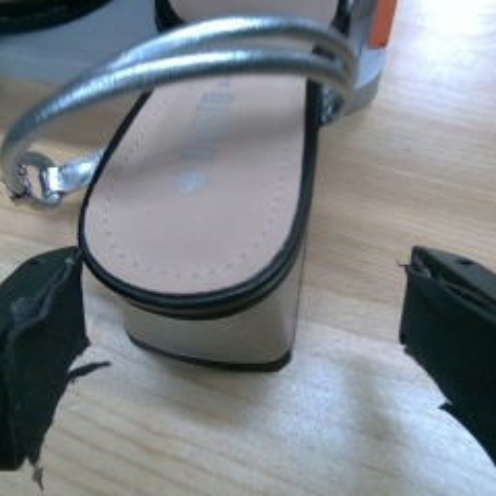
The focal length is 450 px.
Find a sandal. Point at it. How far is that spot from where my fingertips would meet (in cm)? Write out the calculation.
Where the fingertips would meet: pixel (239, 273), depth ≈ 11.2 cm
Sandal: pixel (197, 203), depth ≈ 10.0 cm
Forward = object depth − fingertip depth = 10.0 − 11.2 = -1.2 cm
Right of the fingertips ≈ -1.0 cm
Down from the fingertips ≈ -1.6 cm
Straight-line distance = √(forward² + right² + down²) = √((-1.2)² + (-1.0)² + (-1.6)²) = 2.2 cm
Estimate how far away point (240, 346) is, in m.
0.118
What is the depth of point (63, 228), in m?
0.167
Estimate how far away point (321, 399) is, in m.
0.125
